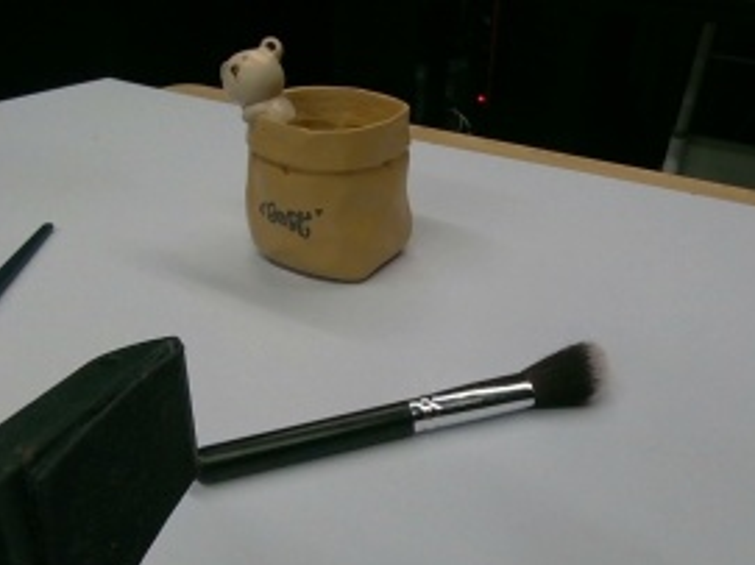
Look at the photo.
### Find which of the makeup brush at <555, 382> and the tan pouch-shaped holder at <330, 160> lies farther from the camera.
I'd go with the tan pouch-shaped holder.

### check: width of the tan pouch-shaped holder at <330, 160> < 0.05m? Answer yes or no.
No.

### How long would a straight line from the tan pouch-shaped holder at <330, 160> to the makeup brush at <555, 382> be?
About 5.4in, straight-line.

